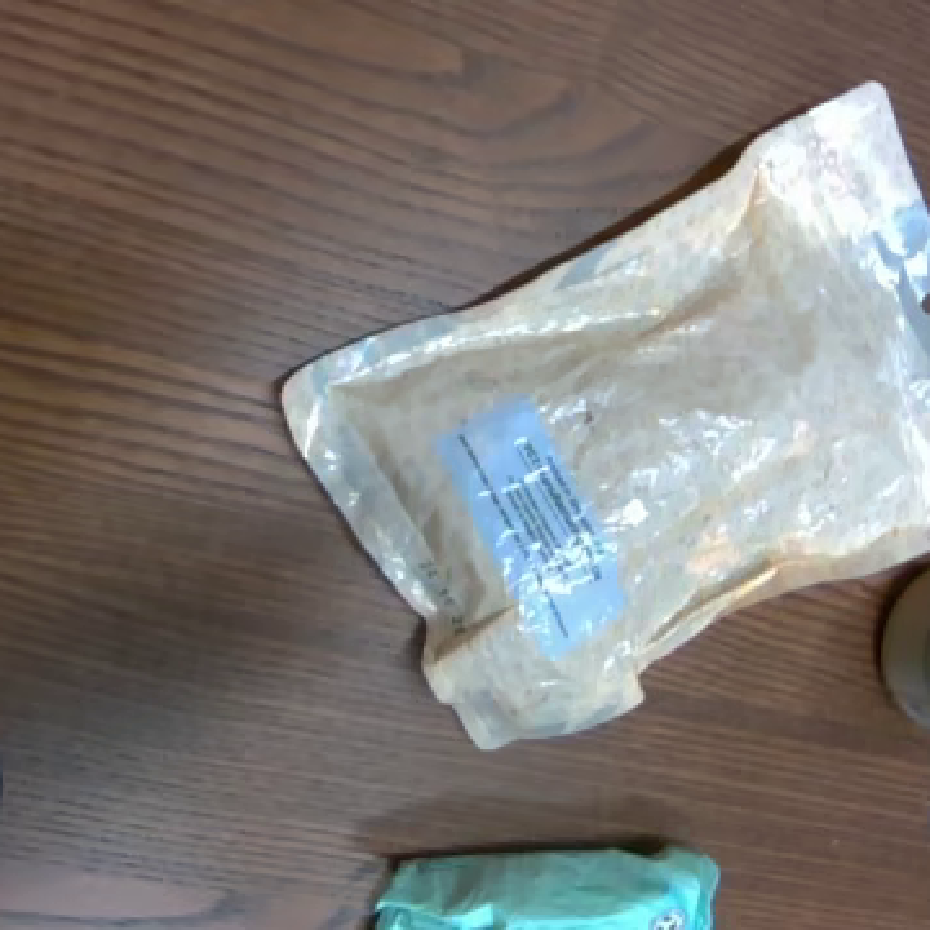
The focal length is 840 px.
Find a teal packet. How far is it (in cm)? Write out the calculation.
Pixel: (598, 889)
Edges: (386, 888), (714, 888)
Apparent size = 714 − 386 = 328 px
Physical size ≈ 11.3 cm
Depth = focal length × physical size / apparent size = 840 × 11.3 / 328 = 28.9 cm
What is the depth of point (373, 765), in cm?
27.9
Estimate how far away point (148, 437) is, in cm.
25.8
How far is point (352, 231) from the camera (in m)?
0.268
